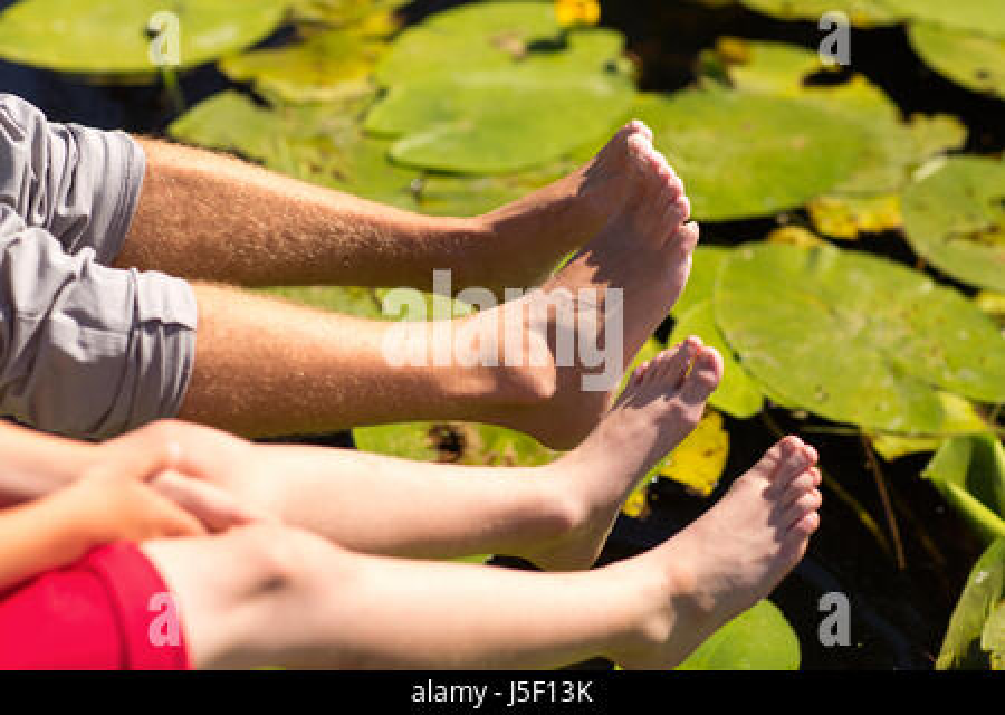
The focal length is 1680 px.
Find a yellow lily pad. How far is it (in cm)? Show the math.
Position in the image: (854, 215)
Edges: (811, 217), (898, 213)
Size in the image = √((898 − 811)² + (217 − 213)²) = 87 px
Actual size ≈ 8.4 cm
Depth = focal length × actual size / size in the image = 1680 × 8.4 / 87 = 162.2 cm
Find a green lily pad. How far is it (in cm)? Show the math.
Position in the image: (499, 119)
Edges: (369, 130), (630, 103)
Size in the image = √((630 − 369)² + (130 − 103)²) = 262 px
Actual size ≈ 26.9 cm
Depth = focal length × actual size / size in the image = 1680 × 26.9 / 262 = 172.5 cm
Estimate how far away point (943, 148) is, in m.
1.71
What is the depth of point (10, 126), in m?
1.15
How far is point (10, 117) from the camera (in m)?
1.15
